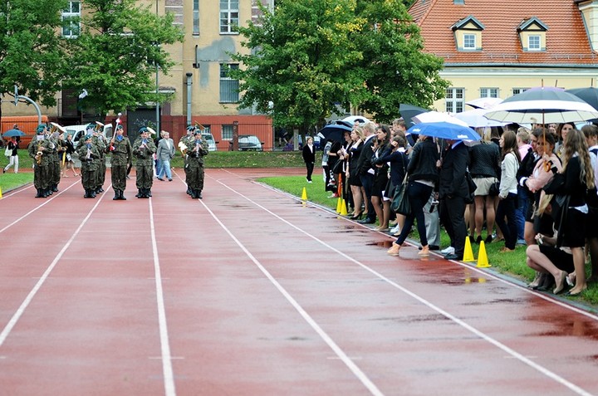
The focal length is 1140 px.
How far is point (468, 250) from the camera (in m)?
16.78
